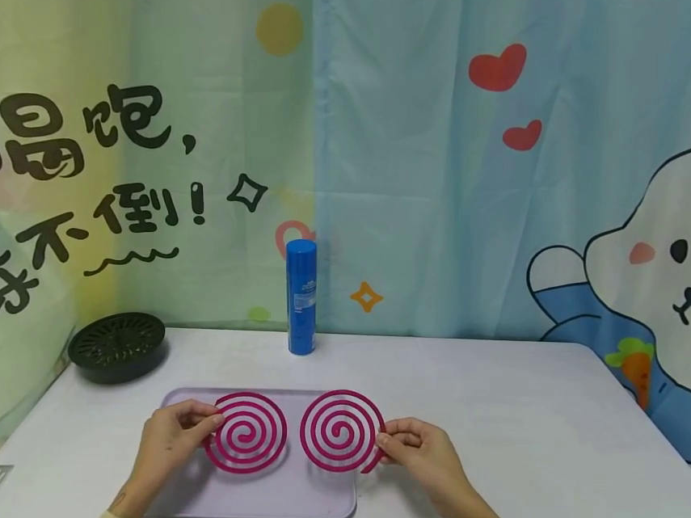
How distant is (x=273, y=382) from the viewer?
674mm

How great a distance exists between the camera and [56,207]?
1.876 feet

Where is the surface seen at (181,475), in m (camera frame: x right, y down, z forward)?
(-0.220, 0.323, 0.509)

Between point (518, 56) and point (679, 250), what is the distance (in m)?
0.406

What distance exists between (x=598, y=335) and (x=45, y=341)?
96.4 centimetres

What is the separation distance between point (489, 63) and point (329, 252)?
0.393m

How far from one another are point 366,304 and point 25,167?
60.2cm

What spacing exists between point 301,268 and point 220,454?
321 mm

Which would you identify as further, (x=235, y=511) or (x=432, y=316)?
(x=432, y=316)

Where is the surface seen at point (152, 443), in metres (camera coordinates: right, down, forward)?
(-0.229, 0.244, 0.448)

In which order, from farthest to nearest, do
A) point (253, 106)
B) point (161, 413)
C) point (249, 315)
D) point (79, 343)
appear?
point (249, 315) → point (79, 343) → point (253, 106) → point (161, 413)

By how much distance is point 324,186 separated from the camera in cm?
66.0

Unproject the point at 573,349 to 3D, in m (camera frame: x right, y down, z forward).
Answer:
(0.435, 0.195, 0.810)

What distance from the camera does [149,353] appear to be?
0.688 m

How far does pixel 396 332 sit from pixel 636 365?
42.5 cm

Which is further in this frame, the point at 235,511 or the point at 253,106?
the point at 253,106

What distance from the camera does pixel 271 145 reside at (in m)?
0.631

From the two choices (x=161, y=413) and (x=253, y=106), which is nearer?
(x=161, y=413)

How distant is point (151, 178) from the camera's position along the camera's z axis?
644mm

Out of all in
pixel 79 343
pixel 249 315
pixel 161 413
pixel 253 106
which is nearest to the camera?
pixel 161 413

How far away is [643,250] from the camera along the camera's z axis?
26.82 inches

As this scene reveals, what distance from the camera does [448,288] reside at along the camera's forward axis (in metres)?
0.767

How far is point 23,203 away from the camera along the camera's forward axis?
1.740 feet
